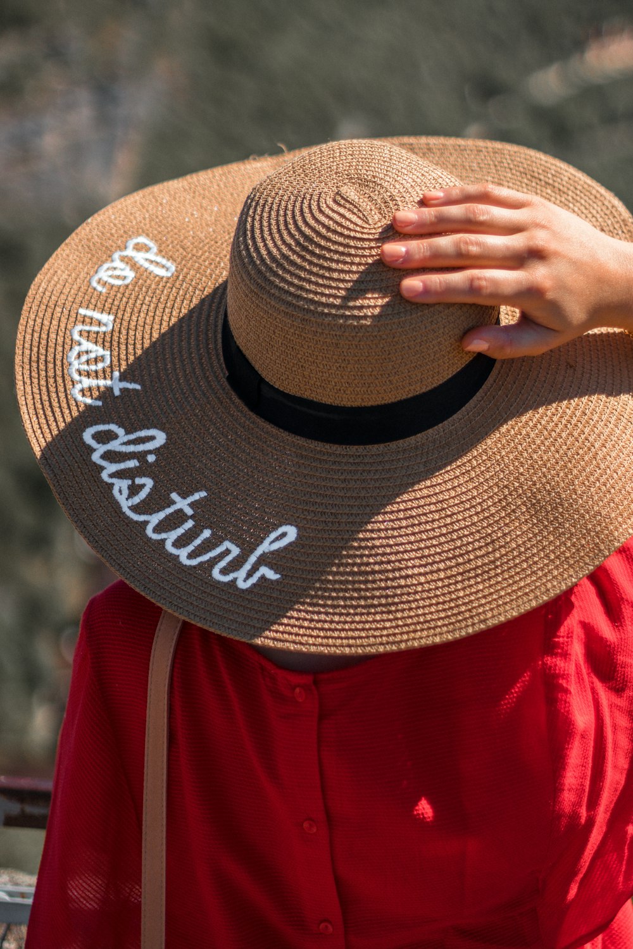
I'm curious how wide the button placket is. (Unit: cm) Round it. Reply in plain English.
Best guess: 2 cm.
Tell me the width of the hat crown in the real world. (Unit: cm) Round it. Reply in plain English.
Close to 18 cm.
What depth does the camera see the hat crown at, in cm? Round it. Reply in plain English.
99 cm, roughly.
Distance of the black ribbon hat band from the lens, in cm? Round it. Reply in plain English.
It's 102 cm away.
